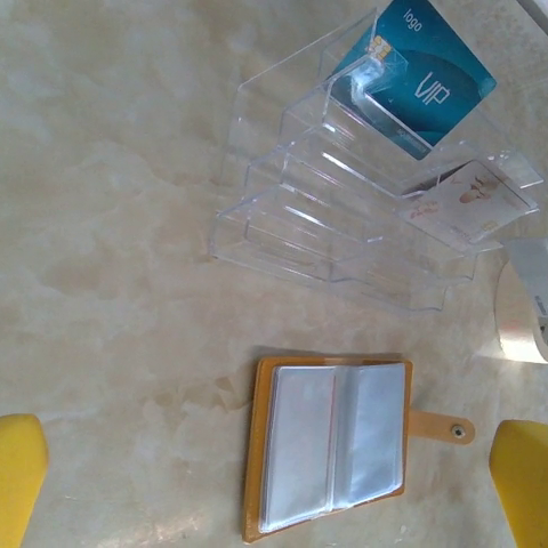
Prompt: State the distance between the gripper fingertips and the blue card at x=426, y=80.
A. 198 mm B. 104 mm
Response: A.

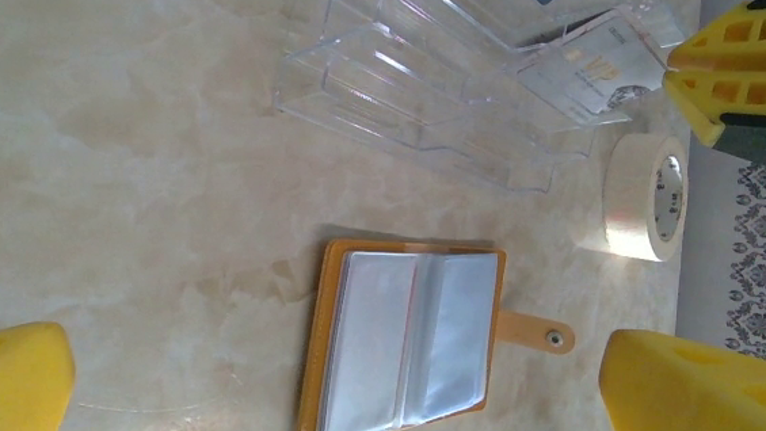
Prompt: State the distance between the gripper fingertips and the tape roll.
A. 230 mm B. 444 mm C. 860 mm D. 119 mm
Response: B.

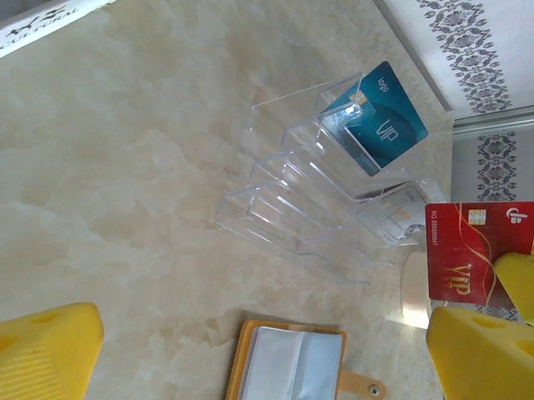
Prompt: State the distance between the gripper fingertips and the red card at x=467, y=250.
A. 164 mm B. 246 mm
Response: A.

